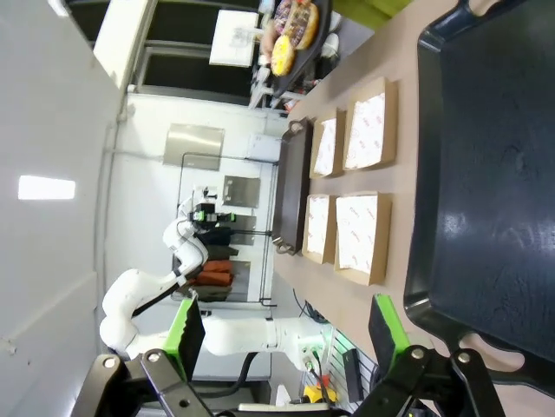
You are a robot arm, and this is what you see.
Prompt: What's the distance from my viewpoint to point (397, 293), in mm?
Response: Roughly 427 millimetres from the viewpoint.

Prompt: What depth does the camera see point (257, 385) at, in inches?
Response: The camera is 181.2 inches from point (257, 385).

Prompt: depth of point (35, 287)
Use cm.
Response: Close to 227.3 centimetres.

